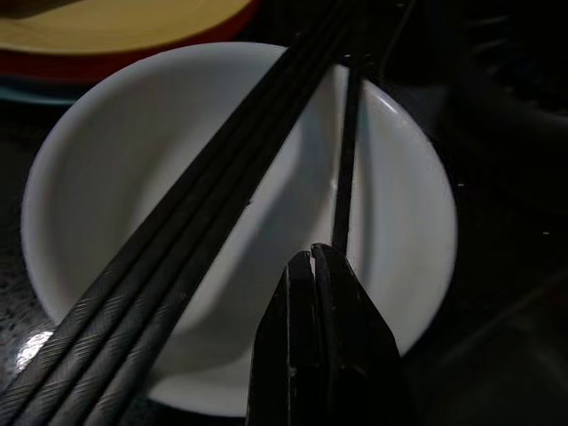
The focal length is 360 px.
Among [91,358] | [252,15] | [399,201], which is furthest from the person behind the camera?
[252,15]

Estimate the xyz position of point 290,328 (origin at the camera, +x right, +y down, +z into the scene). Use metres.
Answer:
(0.001, 0.023, 0.069)

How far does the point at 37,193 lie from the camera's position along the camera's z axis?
0.353ft

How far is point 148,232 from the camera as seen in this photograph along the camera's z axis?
0.094 m

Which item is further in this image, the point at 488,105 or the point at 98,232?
the point at 488,105

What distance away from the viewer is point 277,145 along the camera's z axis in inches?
4.88

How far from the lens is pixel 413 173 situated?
149mm

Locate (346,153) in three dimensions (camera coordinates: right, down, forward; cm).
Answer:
(2.6, -2.3, 15.0)

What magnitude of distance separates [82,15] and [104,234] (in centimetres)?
14.8

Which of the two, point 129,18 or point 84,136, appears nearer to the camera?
point 84,136

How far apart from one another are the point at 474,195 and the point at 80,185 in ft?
0.635

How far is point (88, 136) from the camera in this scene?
0.408ft

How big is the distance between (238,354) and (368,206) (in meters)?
0.083

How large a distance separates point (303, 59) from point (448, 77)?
90 millimetres

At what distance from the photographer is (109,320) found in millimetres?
78

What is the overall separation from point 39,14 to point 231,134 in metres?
0.162

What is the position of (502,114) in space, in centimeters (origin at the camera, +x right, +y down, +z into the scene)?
(11.0, -4.7, 17.9)

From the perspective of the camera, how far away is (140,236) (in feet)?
0.305

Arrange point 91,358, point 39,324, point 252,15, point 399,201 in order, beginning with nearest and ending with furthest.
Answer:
point 91,358, point 39,324, point 399,201, point 252,15

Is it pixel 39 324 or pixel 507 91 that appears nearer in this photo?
pixel 39 324

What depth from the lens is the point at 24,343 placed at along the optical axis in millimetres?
114

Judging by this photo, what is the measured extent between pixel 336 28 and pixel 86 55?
0.115 m

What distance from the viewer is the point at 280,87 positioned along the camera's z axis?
132mm
